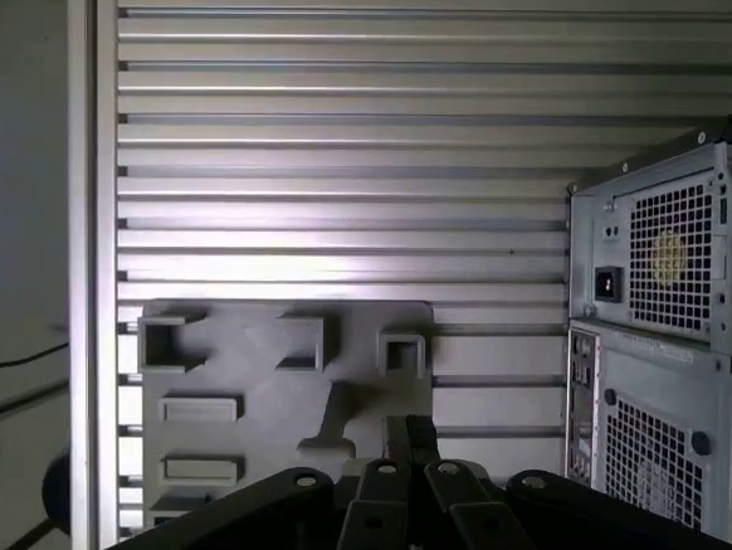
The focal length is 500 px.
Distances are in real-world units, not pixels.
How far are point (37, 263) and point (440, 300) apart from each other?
116.2 cm

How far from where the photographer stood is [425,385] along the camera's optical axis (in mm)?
373

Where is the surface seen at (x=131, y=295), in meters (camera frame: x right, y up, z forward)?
(-0.179, -0.015, 0.379)

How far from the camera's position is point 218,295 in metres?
0.376

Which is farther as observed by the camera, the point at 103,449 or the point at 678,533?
the point at 103,449

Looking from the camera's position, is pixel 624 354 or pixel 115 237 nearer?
pixel 624 354

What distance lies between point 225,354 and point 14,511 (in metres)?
1.222

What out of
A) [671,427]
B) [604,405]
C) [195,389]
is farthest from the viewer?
[195,389]

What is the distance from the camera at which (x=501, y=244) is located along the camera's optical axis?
14.75 inches

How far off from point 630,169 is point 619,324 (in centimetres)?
10.2

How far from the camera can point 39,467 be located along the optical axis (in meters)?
1.185

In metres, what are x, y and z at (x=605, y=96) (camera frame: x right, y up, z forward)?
(0.179, 0.134, 0.371)

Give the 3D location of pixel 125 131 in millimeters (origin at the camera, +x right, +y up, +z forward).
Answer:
(-183, 109, 377)

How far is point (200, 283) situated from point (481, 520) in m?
0.324

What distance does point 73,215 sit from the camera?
377 millimetres

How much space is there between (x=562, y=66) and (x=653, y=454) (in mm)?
275

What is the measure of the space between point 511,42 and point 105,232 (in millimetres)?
339

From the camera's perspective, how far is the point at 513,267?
1.230 feet

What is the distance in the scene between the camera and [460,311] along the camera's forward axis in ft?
1.233

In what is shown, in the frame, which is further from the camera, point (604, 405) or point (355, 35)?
point (355, 35)

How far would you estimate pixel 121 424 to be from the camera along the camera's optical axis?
379 millimetres

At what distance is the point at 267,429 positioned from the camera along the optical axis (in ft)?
1.212

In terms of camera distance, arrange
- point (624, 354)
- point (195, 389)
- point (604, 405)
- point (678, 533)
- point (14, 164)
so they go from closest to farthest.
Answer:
1. point (678, 533)
2. point (624, 354)
3. point (604, 405)
4. point (195, 389)
5. point (14, 164)
